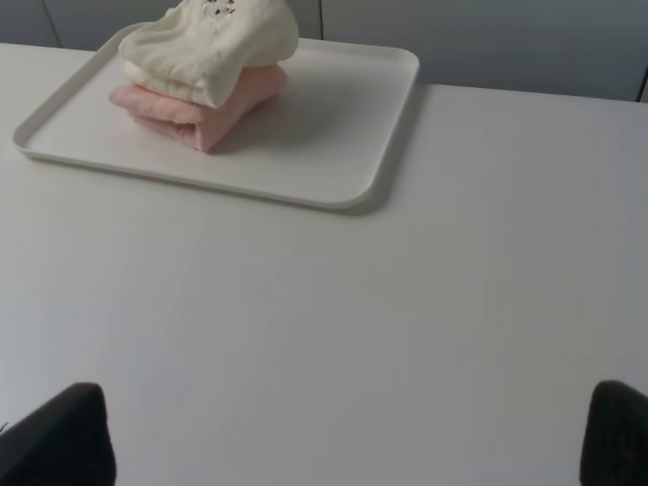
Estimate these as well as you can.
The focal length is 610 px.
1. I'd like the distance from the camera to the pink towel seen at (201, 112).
Approximately 56.7 centimetres.
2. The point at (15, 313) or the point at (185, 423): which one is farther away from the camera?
The point at (15, 313).
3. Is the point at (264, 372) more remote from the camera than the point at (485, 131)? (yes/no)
No.
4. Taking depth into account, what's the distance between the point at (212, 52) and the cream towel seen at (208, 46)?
Approximately 1.5 centimetres.
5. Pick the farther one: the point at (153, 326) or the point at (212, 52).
The point at (212, 52).
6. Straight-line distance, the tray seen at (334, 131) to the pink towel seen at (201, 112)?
Approximately 13.0 centimetres.
